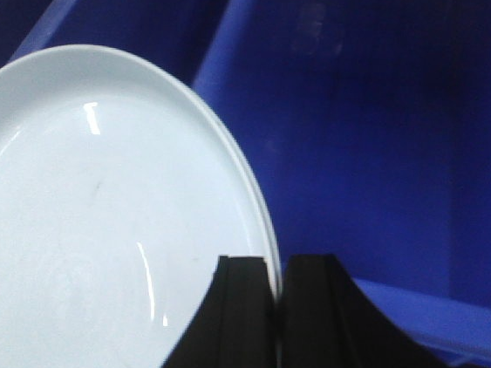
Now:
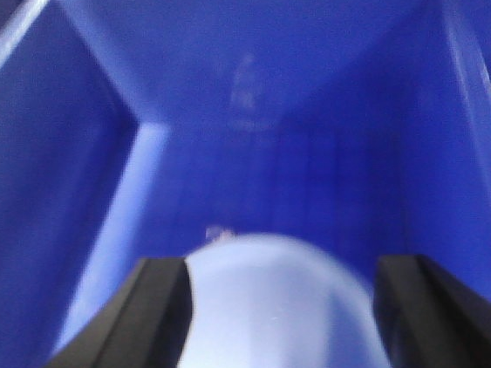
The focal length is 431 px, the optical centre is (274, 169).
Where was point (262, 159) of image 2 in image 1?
[334, 19]
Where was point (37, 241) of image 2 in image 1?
[164, 46]
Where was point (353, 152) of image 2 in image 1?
[414, 18]
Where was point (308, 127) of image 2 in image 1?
out of view
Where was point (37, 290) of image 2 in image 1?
hidden
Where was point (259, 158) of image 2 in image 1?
[332, 18]
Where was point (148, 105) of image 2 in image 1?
out of view
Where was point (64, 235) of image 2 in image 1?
[178, 52]
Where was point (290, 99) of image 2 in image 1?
out of view
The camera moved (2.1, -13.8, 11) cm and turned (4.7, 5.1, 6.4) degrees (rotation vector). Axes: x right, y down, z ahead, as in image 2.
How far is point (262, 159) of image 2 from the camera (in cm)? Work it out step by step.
Same point in image 1: (334, 19)
Lens distortion: small
Without the rotation = (334, 19) rotated by (-4.7, -5.1, -6.4) degrees = (280, 55)
Parallax in y = 55 - 159 = -104 px
Pixels from centre = 55 - 169 = -114 px
Depth = (focal length × move down - pixels from centre × move ahead) / parallax = (431 × (-13.8) - (-114) × 11) / (-104) = (-5947.8 - (-1254)) / (-104) = -4693.8 / (-104) = 45.1 cm
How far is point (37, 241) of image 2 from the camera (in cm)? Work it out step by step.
Same point in image 1: (164, 46)
Lens distortion: small
Without the rotation = (164, 46) rotated by (-4.7, -5.1, -6.4) degrees = (113, 96)
Parallax in y = 96 - 241 = -145 px
Pixels from centre = 96 - 169 = -73 px
Depth = (focal length × move down - pixels from centre × move ahead) / parallax = (431 × (-13.8) - (-73) × 11) / (-145) = (-5947.8 - (-803)) / (-145) = -5144.8 / (-145) = 35.5 cm
